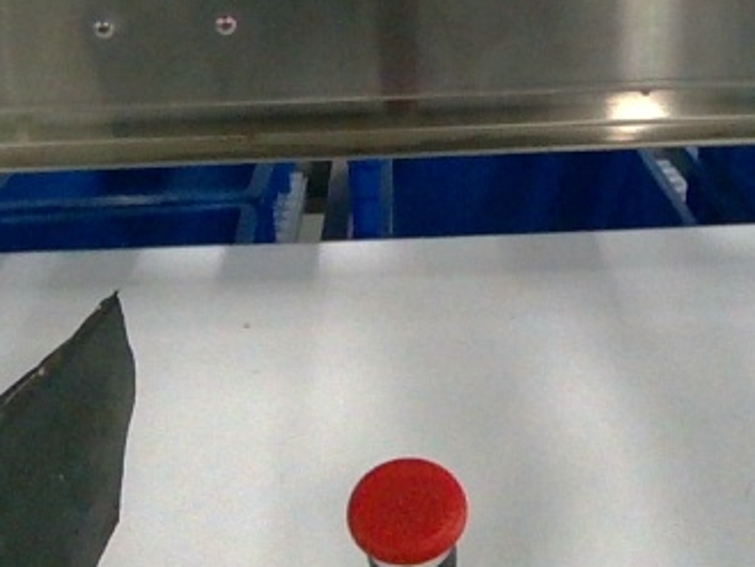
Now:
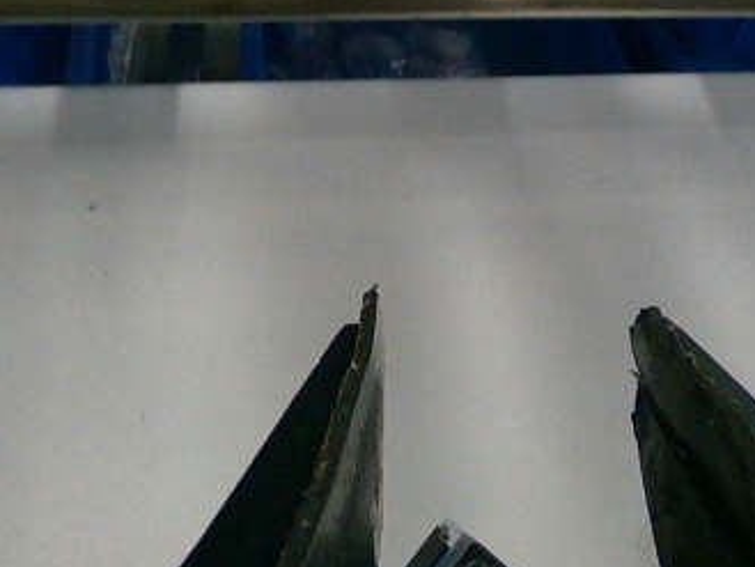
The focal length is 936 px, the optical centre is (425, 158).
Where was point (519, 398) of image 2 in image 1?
[621, 470]
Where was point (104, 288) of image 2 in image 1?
[256, 384]
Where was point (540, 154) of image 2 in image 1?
[632, 285]
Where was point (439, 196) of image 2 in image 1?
[542, 316]
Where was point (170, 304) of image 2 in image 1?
[311, 396]
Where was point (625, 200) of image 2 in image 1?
[712, 318]
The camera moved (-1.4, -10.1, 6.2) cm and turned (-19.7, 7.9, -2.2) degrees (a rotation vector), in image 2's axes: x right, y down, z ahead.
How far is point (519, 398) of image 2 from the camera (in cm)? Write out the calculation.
Same point in image 1: (621, 470)
Lens distortion: small
With the camera's turn undone = (621, 470) rotated by (19.7, -7.9, 2.2) degrees = (476, 139)
Parallax in y = 139 − 398 = -259 px
Pixels from centre = 139 − 158 = -19 px
Depth = (focal length × move down − pixels from centre × move ahead) / parallax = (936 × (-10.1) − (-19) × 6.2) / (-259) = (-9453.6 − (-117.8)) / (-259) = -9335.8 / (-259) = 36.0 cm
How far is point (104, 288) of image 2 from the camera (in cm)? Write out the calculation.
Same point in image 1: (256, 384)
Lens distortion: small
With the camera's turn undone = (256, 384) rotated by (19.7, -7.9, 2.2) degrees = (120, 50)
Parallax in y = 50 − 288 = -238 px
Pixels from centre = 50 − 158 = -108 px
Depth = (focal length × move down − pixels from centre × move ahead) / parallax = (936 × (-10.1) − (-108) × 6.2) / (-238) = (-9453.6 − (-669.6)) / (-238) = -8784 / (-238) = 36.9 cm
